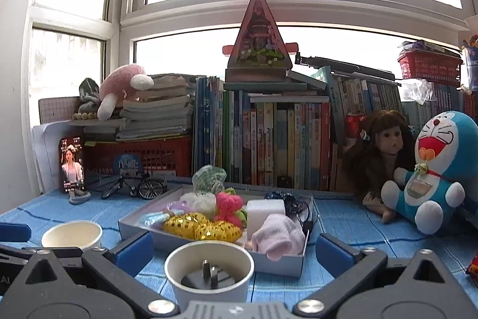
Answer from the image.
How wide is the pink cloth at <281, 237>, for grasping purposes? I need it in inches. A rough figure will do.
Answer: 3 in
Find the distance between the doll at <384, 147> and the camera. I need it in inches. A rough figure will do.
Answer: 20 in
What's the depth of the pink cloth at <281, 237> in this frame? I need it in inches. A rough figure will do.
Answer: 13 in
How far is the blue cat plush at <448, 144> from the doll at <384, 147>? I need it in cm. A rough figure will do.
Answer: 17 cm
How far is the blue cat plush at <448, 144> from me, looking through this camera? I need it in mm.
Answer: 332 mm
